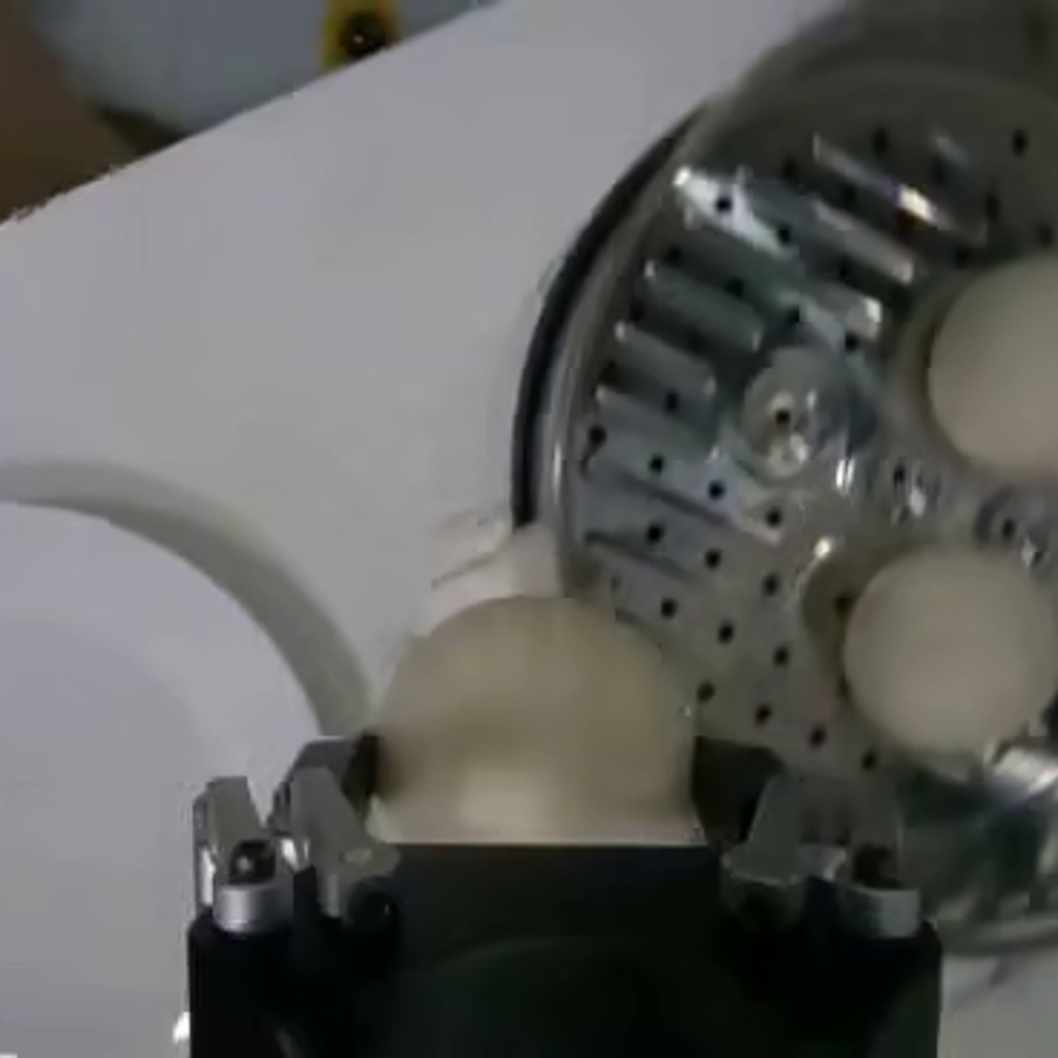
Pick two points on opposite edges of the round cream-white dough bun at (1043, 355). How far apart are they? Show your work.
Physical span ≈ 7.8 cm
Edges: (1043, 257), (1043, 475)
Span in the image = 475 - 257 = 218 px
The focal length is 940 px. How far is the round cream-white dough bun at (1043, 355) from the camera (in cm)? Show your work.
Distance = focal length · physical span / span in the image = 940 · 7.8 / 218 = 33.6 cm
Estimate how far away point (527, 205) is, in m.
0.470
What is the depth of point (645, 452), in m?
0.342
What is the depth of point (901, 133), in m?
0.337
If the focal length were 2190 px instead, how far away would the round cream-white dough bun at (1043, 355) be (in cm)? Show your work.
Distance = focal length · physical span / span in the image = 2190 · 7.8 / 218 = 78.4 cm
